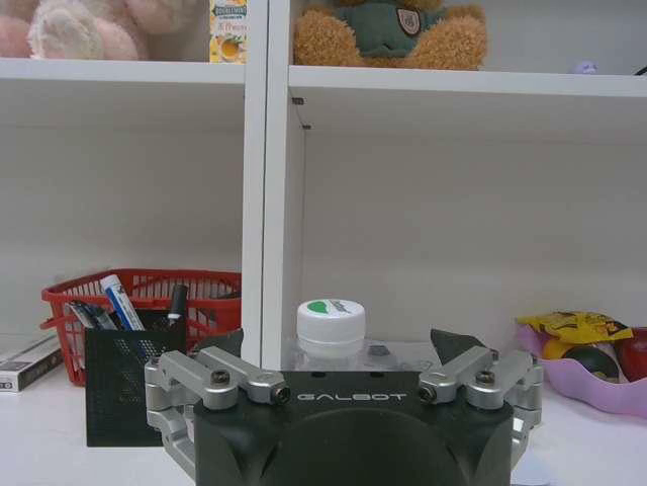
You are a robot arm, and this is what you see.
> Give me the range from the camera to the surface at (80, 425). Tell me briefly.
38.6 centimeters, roughly.
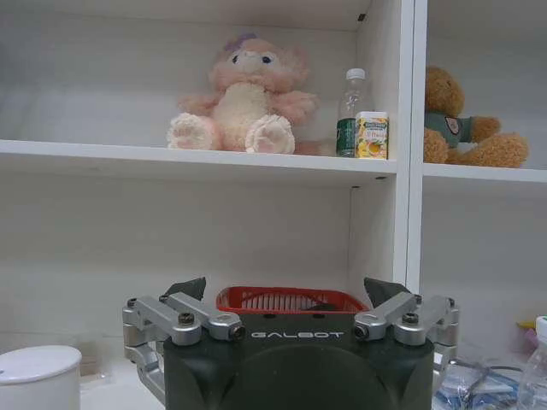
> Give me the range from the camera to the surface at (34, 168). Tell me briefly.
60.9 centimeters, roughly.
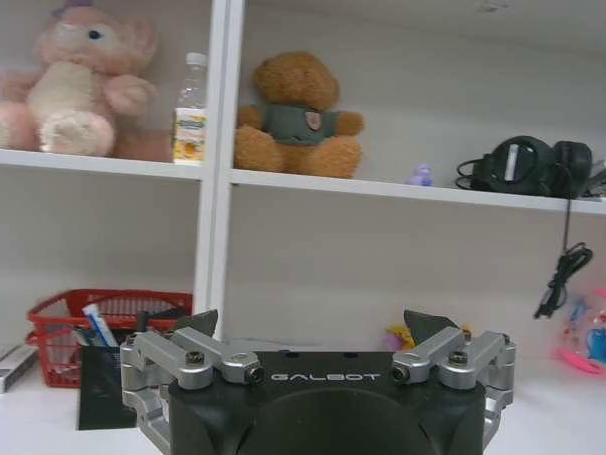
> Give me the range from the camera to the surface at (51, 348). Tell me briefly.
56.3 centimeters, roughly.
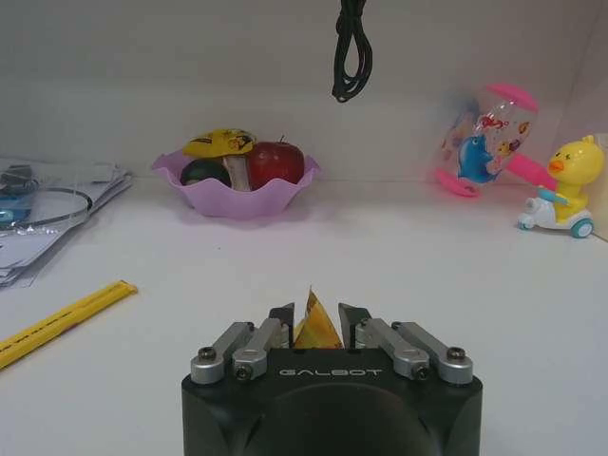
> Give me the range from the camera to the surface at (308, 100). Tell me briefly.
57.5 centimeters, roughly.
